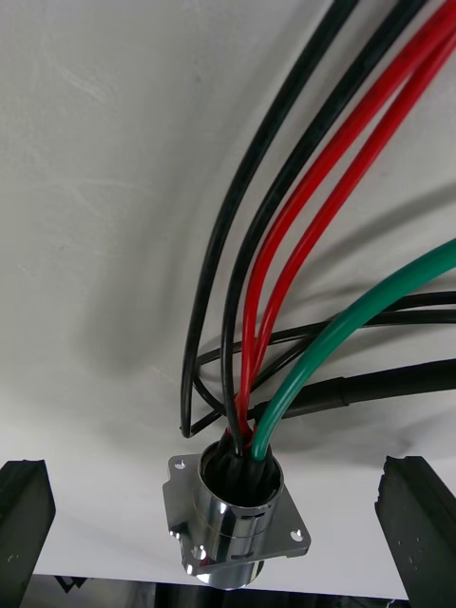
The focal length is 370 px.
the round metal socket at (237, 518) further than 4.7 centimetres from cam
Answer yes or no. -> Yes
Please report the distance between the lens and point (304, 243). (in centimeters) -> 5.9 centimetres
What's the as-the-crow-flies distance from point (292, 263) to the round metal socket at (237, 518)? (in centimeters) -> 6.1 centimetres
